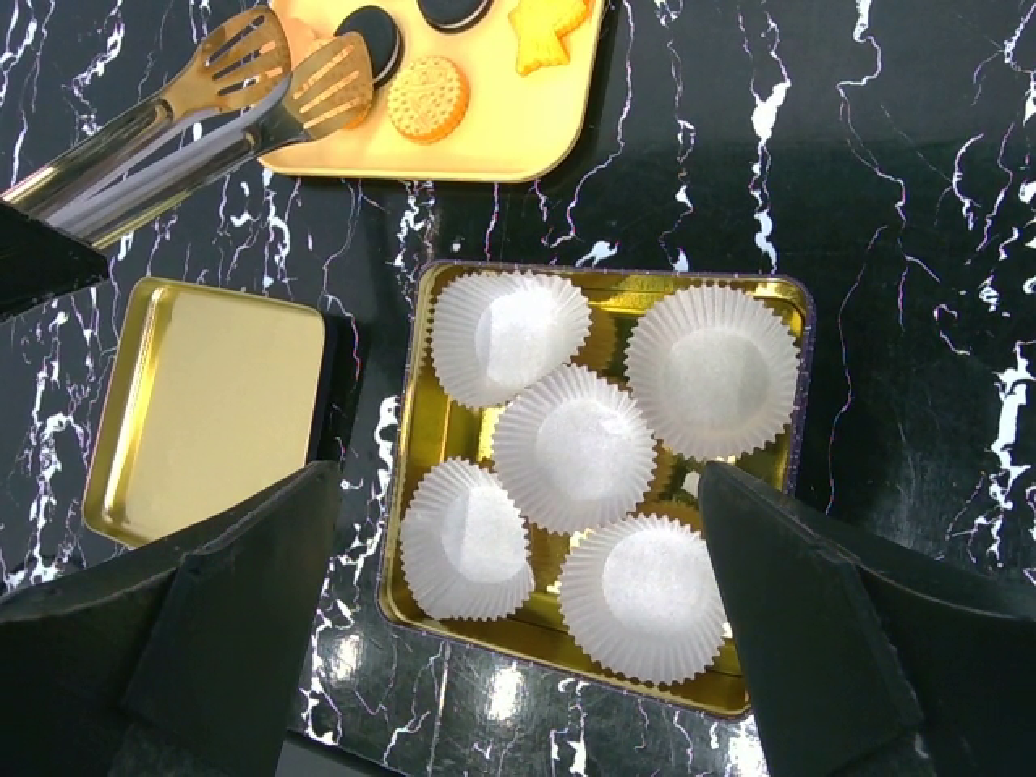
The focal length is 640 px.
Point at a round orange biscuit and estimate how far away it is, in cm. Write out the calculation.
Location: (429, 93)
Edge pixels: (428, 57), (428, 143)
Apparent size = 143 − 57 = 86 px
Actual size ≈ 4.8 cm
Distance = focal length × actual size / apparent size = 640 × 4.8 / 86 = 35.7 cm
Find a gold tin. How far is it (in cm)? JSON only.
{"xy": [206, 421], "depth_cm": 40.9}
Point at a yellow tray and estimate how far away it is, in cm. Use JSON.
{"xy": [520, 128], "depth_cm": 33.6}
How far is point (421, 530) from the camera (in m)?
0.30
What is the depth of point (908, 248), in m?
0.27
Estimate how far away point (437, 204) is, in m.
0.36
